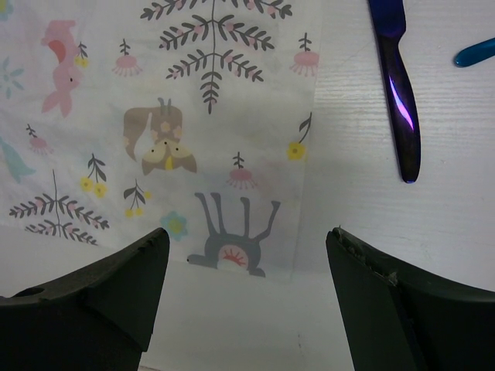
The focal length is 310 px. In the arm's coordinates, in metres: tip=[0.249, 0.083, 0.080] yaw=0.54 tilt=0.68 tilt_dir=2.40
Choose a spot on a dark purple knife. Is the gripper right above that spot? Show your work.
Dark purple knife: at (387, 11)
Where the gripper would land: (275, 194)
Gap right in the picture ≈ 0.073 m
Gap up in the picture ≈ 0.124 m
Picture right, in the arm's axes = (cos(yaw), sin(yaw)) = (cos(0.54), sin(0.54)) = (0.858, 0.514)
Picture up, in the arm's axes = (-sin(yaw), cos(yaw)) = (-0.514, 0.858)
Move = gap right × picture right + gap up × picture up = 0.073 × (0.858, 0.514) + 0.124 × (-0.514, 0.858) = (-0.001, 0.144) m
New position = tip + move = (0.249, 0.083) + (-0.001, 0.144) = (0.248, 0.227) m
Distance to move = √((-0.001)² + 0.144²) = 0.144 m
Lined up (within 0.02 m)? 0.144 ≥ 0.02, so no
